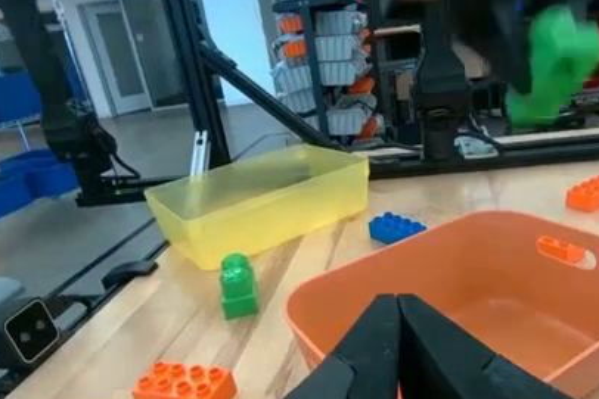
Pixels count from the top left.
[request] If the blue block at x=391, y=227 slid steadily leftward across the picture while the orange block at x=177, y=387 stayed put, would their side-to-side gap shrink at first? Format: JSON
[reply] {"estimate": "yes"}
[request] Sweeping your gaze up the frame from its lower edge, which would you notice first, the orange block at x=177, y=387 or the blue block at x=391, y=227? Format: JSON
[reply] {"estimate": "the orange block"}
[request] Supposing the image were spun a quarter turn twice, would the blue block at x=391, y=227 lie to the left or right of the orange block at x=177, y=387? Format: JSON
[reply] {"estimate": "left"}
